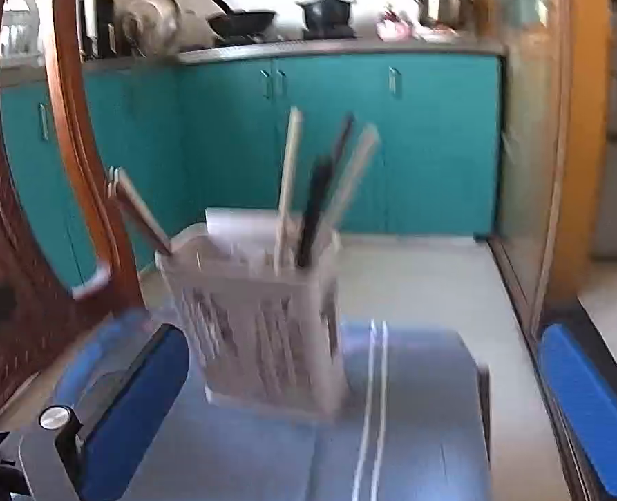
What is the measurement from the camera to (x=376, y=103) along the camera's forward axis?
148.2 cm

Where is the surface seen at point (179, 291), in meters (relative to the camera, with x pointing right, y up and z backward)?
(-0.109, -0.036, -0.348)

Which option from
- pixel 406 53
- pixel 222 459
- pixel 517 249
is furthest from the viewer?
pixel 406 53

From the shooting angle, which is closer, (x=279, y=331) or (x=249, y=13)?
(x=279, y=331)

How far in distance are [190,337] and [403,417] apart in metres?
0.20

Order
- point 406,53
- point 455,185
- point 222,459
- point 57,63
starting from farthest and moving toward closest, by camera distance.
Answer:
point 455,185 → point 406,53 → point 57,63 → point 222,459

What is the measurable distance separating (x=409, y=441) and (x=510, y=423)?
0.66m

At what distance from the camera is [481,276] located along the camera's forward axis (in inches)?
55.95

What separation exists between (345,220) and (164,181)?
0.74 metres

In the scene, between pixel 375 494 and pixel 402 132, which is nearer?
pixel 375 494

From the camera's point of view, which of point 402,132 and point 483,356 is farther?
point 402,132

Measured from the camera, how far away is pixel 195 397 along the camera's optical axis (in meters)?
0.41

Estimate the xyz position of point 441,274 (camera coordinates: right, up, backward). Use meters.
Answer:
(0.465, -0.090, -1.455)

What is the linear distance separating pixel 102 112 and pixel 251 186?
0.71 m

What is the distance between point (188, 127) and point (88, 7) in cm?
69.5

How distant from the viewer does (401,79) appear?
1.42m

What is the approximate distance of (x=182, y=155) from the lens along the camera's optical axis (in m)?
1.71

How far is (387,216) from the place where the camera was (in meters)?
1.67

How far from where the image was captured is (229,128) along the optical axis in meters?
1.65

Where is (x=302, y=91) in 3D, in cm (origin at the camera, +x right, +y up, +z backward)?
(-3.0, 59.2, -152.2)

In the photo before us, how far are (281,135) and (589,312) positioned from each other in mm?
1282

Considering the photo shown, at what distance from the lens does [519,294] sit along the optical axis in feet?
3.80

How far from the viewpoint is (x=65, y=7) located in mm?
366
